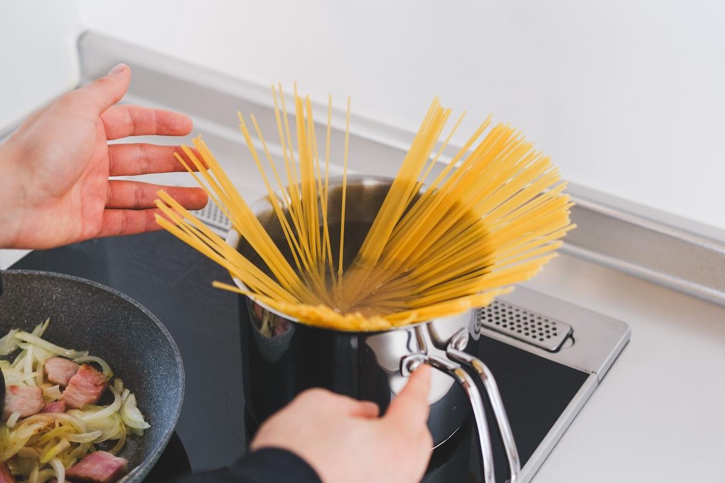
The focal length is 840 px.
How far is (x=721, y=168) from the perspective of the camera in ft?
3.03

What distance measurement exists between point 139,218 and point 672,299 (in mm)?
633

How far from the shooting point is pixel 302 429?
59 cm

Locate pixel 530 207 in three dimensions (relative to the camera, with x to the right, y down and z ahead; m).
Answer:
(0.15, -0.03, 0.76)

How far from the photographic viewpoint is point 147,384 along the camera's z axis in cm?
83

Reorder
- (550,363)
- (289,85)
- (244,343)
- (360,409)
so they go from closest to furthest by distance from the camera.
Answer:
(360,409) → (244,343) → (550,363) → (289,85)

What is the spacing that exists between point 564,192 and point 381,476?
21.7 inches

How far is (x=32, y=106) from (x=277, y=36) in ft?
1.29

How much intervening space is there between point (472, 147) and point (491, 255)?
1.36 feet

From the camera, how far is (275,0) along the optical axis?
1098 millimetres

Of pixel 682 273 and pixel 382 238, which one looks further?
pixel 682 273

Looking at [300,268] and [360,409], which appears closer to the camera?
[360,409]

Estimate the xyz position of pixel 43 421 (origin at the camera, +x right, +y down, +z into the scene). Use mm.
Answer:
(-298, 168, 783)

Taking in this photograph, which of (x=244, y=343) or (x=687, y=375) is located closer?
(x=244, y=343)

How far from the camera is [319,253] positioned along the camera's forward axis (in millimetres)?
826

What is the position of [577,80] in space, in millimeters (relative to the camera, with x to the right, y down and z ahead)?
(245, -183, 956)

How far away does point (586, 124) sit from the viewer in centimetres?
98

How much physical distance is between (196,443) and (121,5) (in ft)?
2.28

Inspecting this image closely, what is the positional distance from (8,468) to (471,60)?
26.3 inches

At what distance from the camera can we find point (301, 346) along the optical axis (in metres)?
0.69

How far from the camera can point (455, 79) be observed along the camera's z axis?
40.8 inches

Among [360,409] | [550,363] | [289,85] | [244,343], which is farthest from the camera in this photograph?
[289,85]

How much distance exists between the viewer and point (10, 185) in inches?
31.6
